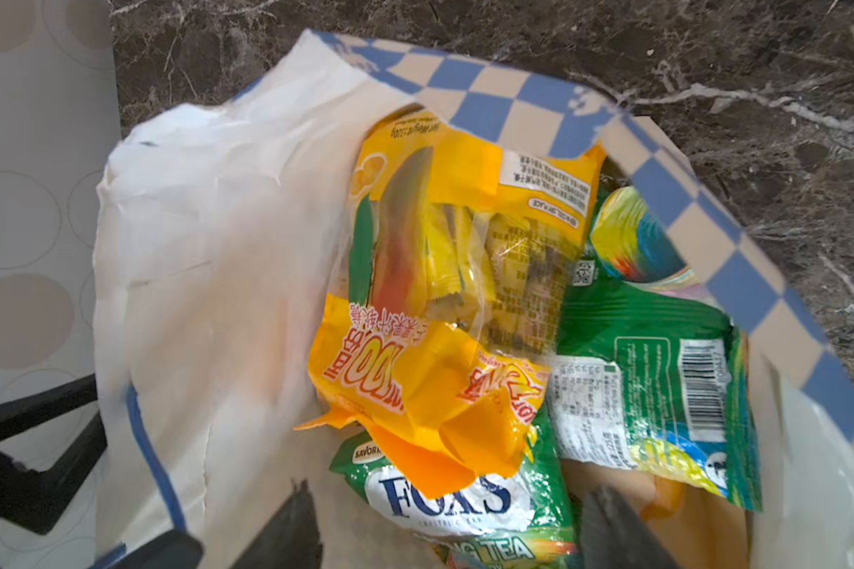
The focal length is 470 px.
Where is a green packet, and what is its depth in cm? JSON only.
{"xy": [647, 388], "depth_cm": 19.2}
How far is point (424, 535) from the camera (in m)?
0.24
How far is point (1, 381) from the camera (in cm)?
54.1
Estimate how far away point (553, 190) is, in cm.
20.0
